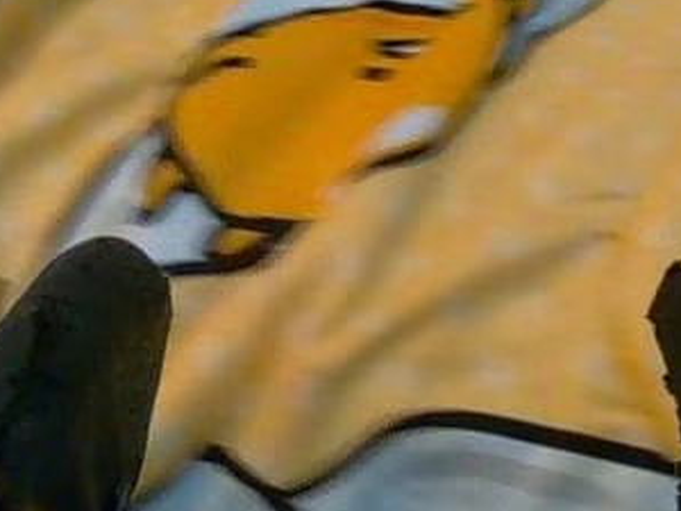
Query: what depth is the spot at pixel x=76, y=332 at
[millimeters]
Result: 80 millimeters, roughly.
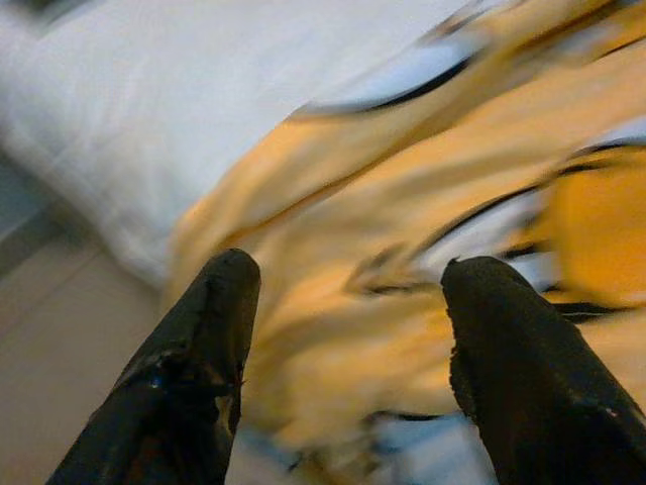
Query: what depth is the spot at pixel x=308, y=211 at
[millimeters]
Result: 221 millimeters, roughly.
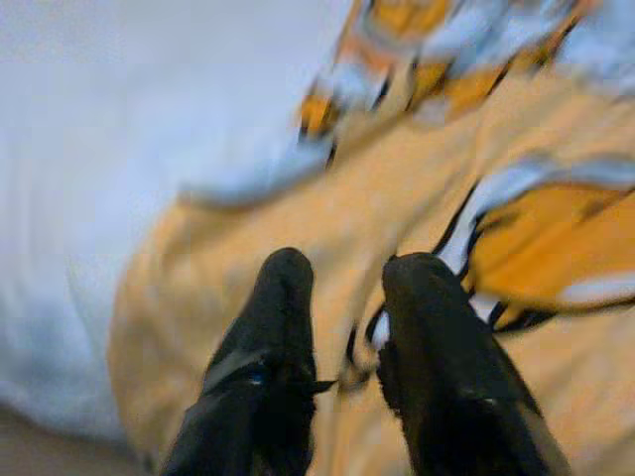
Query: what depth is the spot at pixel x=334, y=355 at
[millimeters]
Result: 239 millimeters, roughly.
